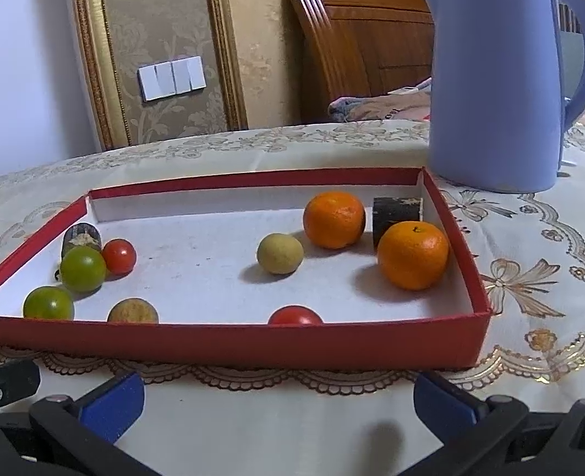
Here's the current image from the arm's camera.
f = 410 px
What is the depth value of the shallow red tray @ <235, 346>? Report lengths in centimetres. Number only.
17.7
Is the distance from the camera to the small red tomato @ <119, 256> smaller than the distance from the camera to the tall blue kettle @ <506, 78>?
Yes
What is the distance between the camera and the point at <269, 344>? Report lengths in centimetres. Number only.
17.4
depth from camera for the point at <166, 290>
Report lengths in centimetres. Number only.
26.0
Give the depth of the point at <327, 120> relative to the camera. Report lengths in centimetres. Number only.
118.3
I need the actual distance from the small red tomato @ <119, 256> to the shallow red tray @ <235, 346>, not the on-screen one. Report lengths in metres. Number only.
0.143
